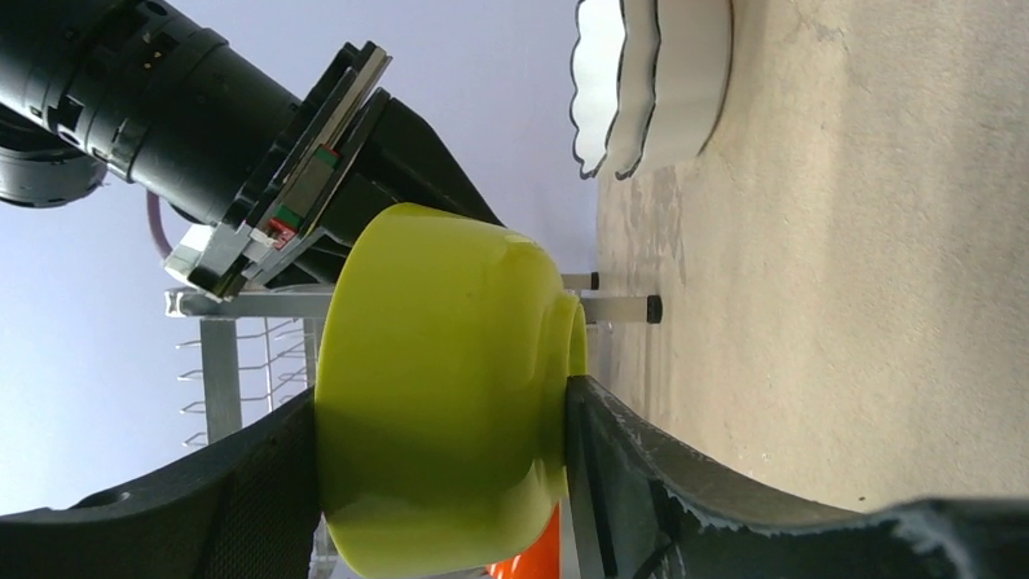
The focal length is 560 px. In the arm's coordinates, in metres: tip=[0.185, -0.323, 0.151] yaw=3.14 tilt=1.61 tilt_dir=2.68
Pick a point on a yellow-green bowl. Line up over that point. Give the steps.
Yellow-green bowl: at (454, 343)
Spot straight below the gripper: (996, 397)
Offset right in the image ~ -0.019 m
Offset up in the image ~ -0.022 m, after correcting for the viewing angle (in raw pixels, the point is above the landing spot)
Image right, in the arm's axes = (cos(yaw), sin(yaw)) = (cos(3.14), sin(3.14)) = (-1.000, 0.002)
Image up, in the arm's axes = (-sin(yaw), cos(yaw)) = (-0.002, -1.000)
Move = offset right * image right + offset up * image up = -0.019 * (-1.000, 0.002) + (-0.022) * (-0.002, -1.000) = (0.019, 0.022) m
New position = tip + move = (0.185, -0.323) + (0.019, 0.022) = (0.204, -0.301) m
Distance to move = sqrt(0.019**2 + 0.022**2) = 0.029 m
Lined up before the move (within 0.02 m)? 0.029 >= 0.02, so no
